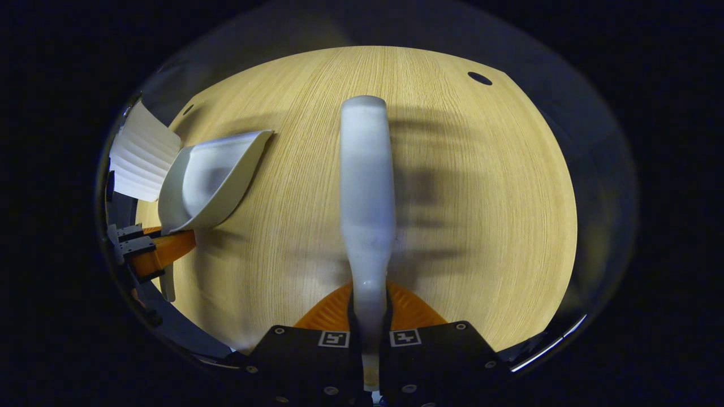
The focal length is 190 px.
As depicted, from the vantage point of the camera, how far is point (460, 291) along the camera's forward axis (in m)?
0.156

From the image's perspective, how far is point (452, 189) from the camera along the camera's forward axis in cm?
18.2

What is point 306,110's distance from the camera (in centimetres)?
22.9

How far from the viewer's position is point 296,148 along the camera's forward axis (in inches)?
8.22

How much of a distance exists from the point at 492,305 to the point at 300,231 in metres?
0.254

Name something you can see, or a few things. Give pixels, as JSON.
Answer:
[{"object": "broom", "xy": [366, 187]}]

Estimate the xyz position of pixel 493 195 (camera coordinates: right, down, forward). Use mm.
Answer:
(158, -17, 178)

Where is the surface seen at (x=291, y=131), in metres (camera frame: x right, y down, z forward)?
(-0.100, -0.122, 0.218)

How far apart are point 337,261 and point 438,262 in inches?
4.01

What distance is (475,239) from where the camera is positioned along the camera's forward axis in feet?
0.550

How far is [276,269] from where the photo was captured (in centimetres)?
17.7

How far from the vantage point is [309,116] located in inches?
8.83

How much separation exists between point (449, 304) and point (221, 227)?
303 millimetres

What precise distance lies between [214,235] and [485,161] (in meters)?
0.385

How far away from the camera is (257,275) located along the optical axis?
17.7 cm
